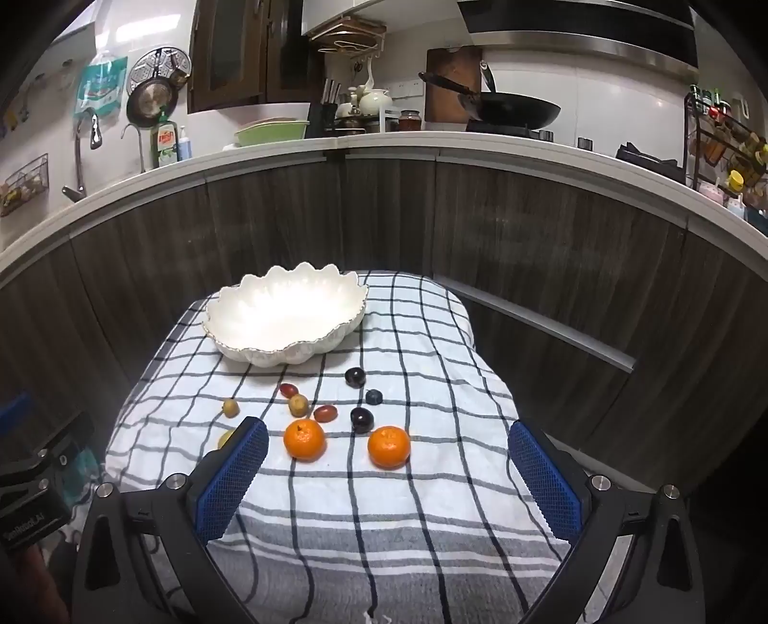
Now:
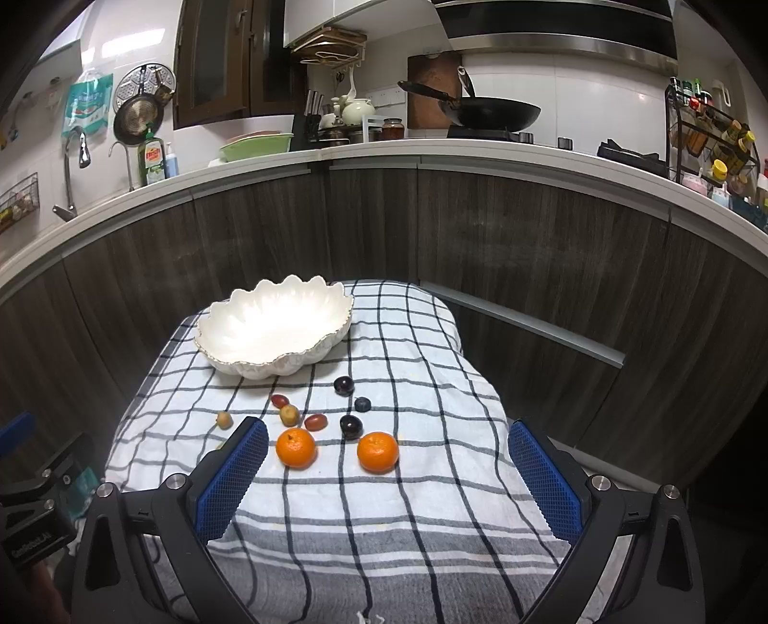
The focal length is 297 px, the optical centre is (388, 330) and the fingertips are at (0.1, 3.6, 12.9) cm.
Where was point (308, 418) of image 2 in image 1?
[318, 409]
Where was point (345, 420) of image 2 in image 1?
[356, 413]
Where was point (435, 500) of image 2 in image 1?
[446, 499]
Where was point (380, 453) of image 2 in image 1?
[392, 448]
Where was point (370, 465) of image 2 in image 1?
[380, 460]
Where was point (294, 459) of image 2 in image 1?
[303, 451]
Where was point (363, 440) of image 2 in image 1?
[374, 434]
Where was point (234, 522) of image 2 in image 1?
[237, 514]
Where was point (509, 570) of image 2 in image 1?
[518, 572]
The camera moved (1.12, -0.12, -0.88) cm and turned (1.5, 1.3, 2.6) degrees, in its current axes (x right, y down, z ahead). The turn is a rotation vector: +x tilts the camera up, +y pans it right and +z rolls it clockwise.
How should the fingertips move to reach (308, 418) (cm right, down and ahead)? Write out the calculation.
Match in image 1: (318, 409)
Lens distortion: small
Corrected for the turn = (318, 409) rotated by (-1.5, -1.3, -2.6) degrees = (314, 421)
Parallax in x = 314 − 308 = 6 px, too small to triangulate
Estimated depth ≈ 34.3 cm
Right of the camera ≈ -9.8 cm
Down from the camera ≈ 10.8 cm
Offset = (right, down, depth) − fingertips = (-9.8, 10.8, 34.3) − (0.1, 3.6, 12.9) = (-9.9, 7.2, 21.4) cm
Is that point where the fingertips would close? no
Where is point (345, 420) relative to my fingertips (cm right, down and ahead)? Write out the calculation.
Match in image 1: (356, 413)
Lens distortion: small
Corrected for the turn = (356, 413) rotated by (-1.5, -1.3, -2.6) degrees = (353, 423)
Parallax in x = 353 − 345 = 8 px, too small to triangulate
Estimated depth ≈ 33.2 cm
Right of the camera ≈ -5.0 cm
Down from the camera ≈ 10.4 cm
Offset = (right, down, depth) − fingertips = (-5.0, 10.4, 33.2) − (0.1, 3.6, 12.9) = (-5.1, 6.8, 20.3) cm
Is that point where the fingertips would close? no
